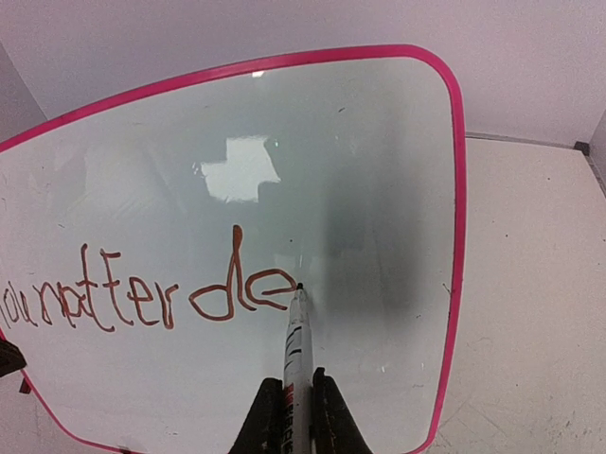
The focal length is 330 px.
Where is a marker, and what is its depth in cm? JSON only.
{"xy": [295, 341], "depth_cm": 11.5}
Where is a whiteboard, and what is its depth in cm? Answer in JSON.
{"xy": [459, 189], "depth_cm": 14.0}
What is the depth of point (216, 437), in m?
0.203
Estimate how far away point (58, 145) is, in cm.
14.0
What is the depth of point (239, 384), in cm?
18.2
